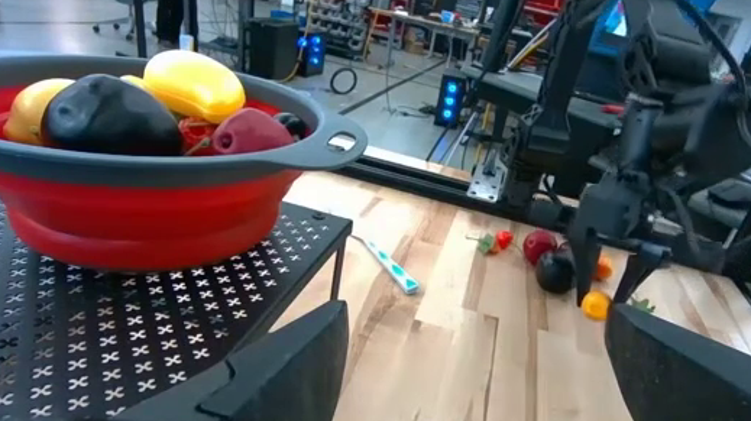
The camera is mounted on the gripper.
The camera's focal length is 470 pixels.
**Is the straight-line distance between the gripper's fingertips and the red bowl located at (x=138, y=227) at most 30 centimetres? Yes or no?**
Yes

**Would you say the claw sits to the left of the teal-handled knife located at (x=411, y=287)? Yes or no?**
No

**Along the camera's depth axis, is the teal-handled knife located at (x=411, y=287) closer or farther than the red bowl located at (x=138, y=227)?**
Farther

